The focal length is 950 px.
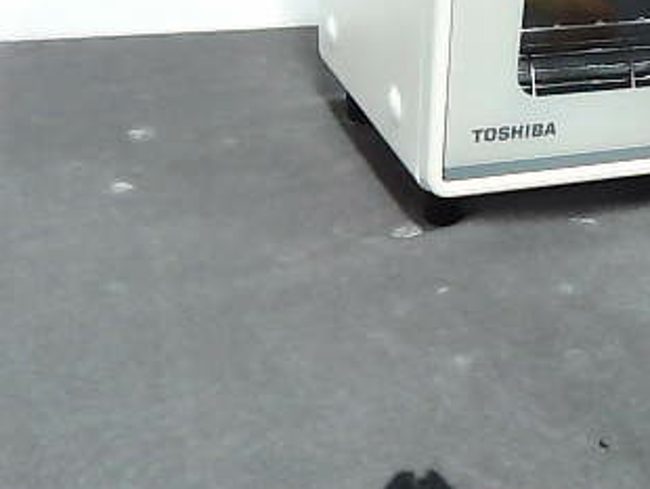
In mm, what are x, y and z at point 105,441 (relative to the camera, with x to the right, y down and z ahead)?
(-75, 68, 333)

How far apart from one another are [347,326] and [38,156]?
241mm

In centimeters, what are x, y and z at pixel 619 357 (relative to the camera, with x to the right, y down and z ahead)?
(11.8, 4.5, 37.1)

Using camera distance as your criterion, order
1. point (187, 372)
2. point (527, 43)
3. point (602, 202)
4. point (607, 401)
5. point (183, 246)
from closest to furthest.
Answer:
point (607, 401)
point (187, 372)
point (527, 43)
point (183, 246)
point (602, 202)

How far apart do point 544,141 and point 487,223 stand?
0.054 meters

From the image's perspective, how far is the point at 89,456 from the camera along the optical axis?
12.84 inches

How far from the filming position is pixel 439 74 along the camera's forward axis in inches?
16.31

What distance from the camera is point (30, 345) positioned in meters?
0.386

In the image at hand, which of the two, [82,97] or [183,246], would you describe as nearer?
[183,246]

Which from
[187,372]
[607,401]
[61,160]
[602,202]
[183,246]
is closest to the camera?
[607,401]

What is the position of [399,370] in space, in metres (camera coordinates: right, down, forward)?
(0.029, 0.049, 0.366)

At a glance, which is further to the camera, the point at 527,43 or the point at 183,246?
the point at 183,246

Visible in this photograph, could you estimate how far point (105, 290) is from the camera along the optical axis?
42.1 centimetres

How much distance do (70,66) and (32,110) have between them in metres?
0.084

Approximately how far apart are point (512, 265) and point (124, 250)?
180 mm

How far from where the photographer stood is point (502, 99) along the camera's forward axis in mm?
427

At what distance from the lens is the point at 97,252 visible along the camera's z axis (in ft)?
1.484

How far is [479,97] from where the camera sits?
0.424m

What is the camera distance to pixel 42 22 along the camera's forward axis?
0.733 m

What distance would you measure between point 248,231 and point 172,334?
0.092 meters

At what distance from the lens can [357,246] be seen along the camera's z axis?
17.88 inches

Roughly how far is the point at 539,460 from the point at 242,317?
0.143 m

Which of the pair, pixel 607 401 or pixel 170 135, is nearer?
pixel 607 401
